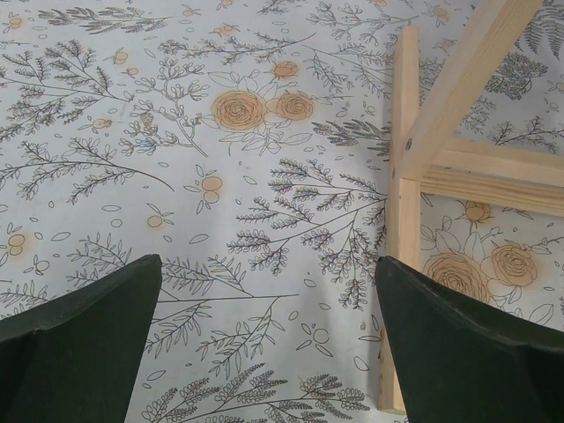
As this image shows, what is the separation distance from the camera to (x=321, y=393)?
18.4cm

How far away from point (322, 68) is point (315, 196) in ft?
0.39

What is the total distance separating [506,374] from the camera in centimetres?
6.8

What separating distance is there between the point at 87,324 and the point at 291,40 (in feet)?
0.94

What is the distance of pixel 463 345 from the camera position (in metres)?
0.08

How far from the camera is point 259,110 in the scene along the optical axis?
27.3 centimetres

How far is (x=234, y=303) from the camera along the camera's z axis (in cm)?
20.3

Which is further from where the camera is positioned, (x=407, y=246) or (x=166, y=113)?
(x=166, y=113)

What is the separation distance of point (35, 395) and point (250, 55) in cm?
28.1

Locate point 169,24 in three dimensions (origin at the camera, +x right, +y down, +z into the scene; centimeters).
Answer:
(-9.4, -15.7, 31.4)

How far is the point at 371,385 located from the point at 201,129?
19.0 centimetres

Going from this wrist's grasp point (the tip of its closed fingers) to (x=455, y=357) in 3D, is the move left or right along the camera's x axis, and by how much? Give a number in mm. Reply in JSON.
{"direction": "right", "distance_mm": 45}

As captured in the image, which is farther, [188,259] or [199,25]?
[199,25]

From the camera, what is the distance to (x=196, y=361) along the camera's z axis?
0.614ft

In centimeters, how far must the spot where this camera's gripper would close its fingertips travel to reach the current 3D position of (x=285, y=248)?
7.2

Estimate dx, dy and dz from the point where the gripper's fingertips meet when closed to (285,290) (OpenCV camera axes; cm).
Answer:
(0.7, 2.3, 5.9)

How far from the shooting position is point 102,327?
9.7cm

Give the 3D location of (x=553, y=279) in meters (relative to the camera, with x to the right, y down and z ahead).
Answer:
(0.160, 0.040, 0.223)

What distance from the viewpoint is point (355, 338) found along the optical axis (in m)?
0.20

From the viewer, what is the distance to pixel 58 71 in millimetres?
280

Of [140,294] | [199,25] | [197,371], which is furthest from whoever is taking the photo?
[199,25]

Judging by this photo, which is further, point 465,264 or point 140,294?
point 465,264

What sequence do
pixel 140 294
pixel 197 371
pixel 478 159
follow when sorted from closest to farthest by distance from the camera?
pixel 140 294 → pixel 197 371 → pixel 478 159

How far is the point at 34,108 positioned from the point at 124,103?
0.06 meters

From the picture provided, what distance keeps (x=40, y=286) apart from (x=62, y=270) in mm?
13

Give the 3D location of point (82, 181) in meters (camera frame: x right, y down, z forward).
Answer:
(-0.125, -0.019, 0.234)

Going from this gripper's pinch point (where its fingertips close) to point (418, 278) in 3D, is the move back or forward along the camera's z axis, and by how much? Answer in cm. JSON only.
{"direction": "back", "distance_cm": 3.4}
